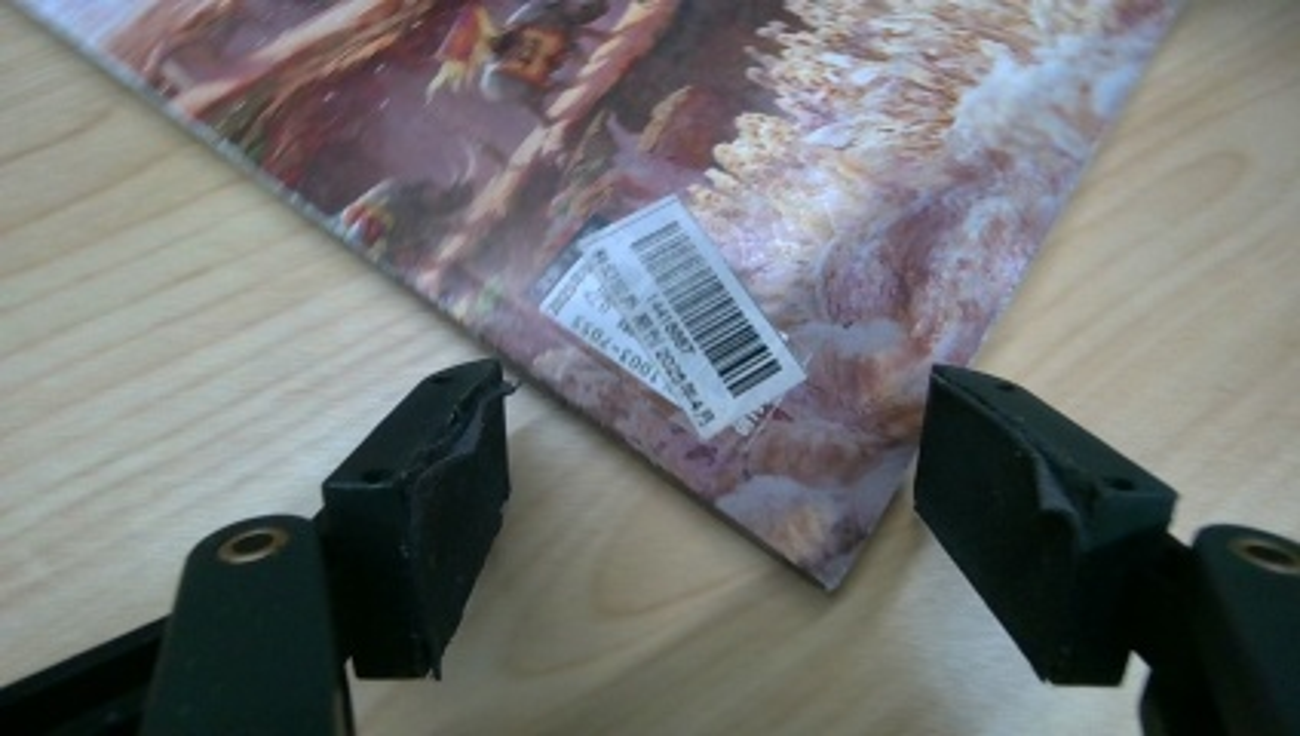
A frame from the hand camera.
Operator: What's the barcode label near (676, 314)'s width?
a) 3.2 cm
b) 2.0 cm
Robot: b
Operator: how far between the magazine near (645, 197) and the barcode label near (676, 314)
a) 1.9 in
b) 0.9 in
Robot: b
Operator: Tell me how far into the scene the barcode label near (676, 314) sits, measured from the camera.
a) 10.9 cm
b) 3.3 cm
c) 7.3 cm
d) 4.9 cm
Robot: a
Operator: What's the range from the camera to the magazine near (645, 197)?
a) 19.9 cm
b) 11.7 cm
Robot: b
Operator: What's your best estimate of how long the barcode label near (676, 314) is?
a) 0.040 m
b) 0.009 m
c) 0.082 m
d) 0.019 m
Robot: a
